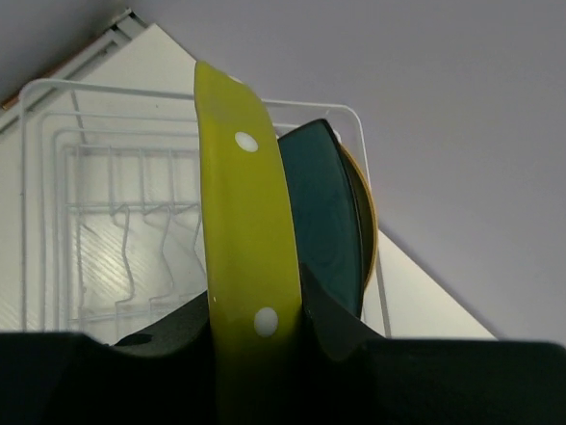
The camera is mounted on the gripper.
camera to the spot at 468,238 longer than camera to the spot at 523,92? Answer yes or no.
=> yes
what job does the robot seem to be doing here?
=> moving a plate at a dish rack
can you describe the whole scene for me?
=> a white wire dish rack sits on a white surface next to a plain greyish wall. a dark gripper holds a yellow-green piece with white spots in front of it. behind that are a dark teal plate and another dish with a tan edge, while the left part of the rack looks empty.
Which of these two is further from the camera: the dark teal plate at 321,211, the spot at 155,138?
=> spot at 155,138
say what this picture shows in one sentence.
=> a dark gripper is holding a yellow-green, plate-like item with white spots in front of a white wire rack with other dishes in it.
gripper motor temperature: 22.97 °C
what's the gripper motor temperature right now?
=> 22.97 °C
